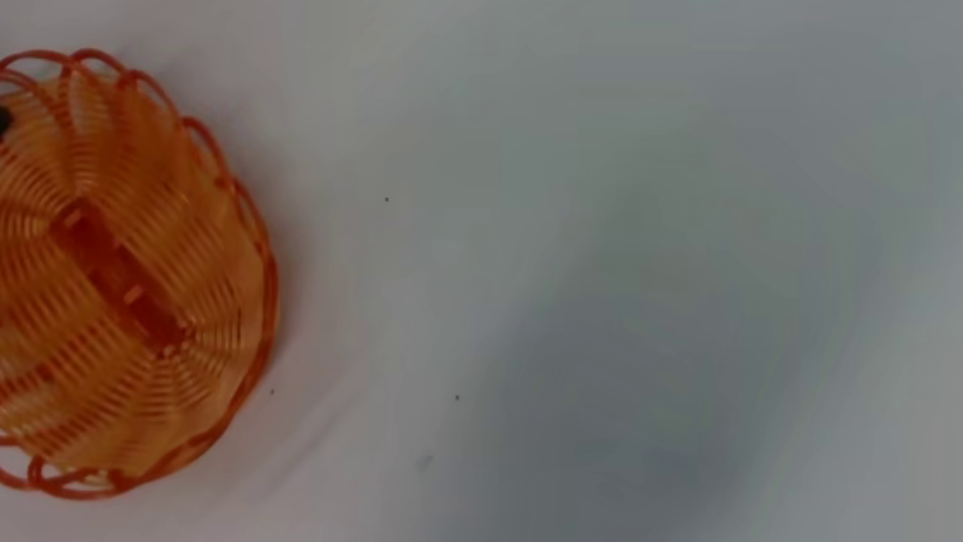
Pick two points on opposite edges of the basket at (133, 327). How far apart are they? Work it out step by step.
True size ≈ 17.3 cm
Edge pixels: (98, 52), (98, 498)
Size in the image = 498 - 52 = 446 px
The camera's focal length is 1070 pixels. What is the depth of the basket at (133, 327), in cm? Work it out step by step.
Depth = focal length * true size / size in the image = 1070 * 17.3 / 446 = 41.5 cm
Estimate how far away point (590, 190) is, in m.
0.414
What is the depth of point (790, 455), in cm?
38.2
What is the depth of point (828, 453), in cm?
38.2
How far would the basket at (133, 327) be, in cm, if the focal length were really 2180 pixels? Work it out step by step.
Depth = focal length * true size / size in the image = 2180 * 17.3 / 446 = 84.6 cm
